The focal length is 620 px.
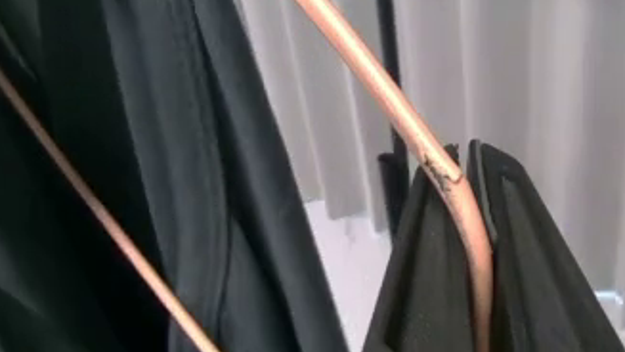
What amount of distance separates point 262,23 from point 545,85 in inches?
32.30

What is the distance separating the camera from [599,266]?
57.42 inches

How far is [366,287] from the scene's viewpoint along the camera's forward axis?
1.710m

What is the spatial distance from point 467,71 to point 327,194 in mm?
712

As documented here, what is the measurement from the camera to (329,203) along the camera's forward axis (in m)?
1.987

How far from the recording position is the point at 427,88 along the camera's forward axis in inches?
60.50

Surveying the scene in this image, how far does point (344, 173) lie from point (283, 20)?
0.492 m

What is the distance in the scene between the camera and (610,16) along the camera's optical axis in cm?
112.0

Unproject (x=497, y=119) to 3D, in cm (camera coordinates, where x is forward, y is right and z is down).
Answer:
(143.4, 44.2, -13.7)

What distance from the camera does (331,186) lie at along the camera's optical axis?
1.954 m

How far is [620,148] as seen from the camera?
1265mm

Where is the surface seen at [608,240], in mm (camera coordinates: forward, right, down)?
(1413, 718, 155)

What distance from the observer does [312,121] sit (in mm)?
1844

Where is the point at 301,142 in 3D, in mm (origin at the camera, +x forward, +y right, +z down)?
(1927, -32, -105)

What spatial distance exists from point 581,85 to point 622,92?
8.5cm

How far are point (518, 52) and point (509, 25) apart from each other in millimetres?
64

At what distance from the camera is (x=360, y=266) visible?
1.803 metres
